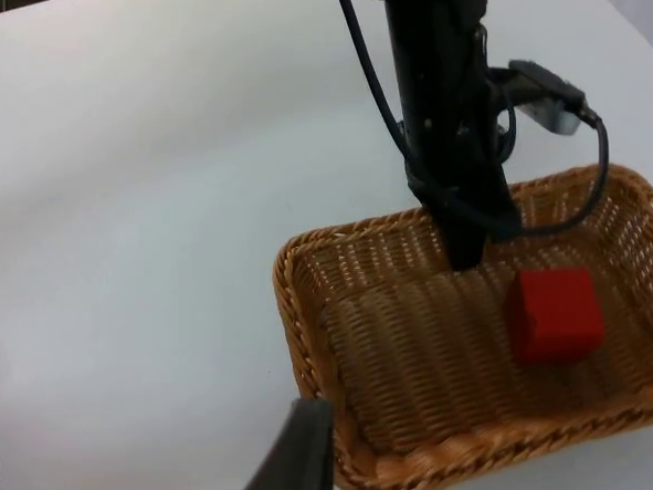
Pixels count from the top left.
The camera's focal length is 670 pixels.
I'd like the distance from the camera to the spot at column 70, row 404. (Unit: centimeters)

About 47.3 cm

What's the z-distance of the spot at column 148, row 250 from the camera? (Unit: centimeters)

About 53.8 cm

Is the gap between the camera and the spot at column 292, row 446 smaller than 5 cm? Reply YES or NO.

NO

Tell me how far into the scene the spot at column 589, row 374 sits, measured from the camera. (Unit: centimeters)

About 49.4 cm

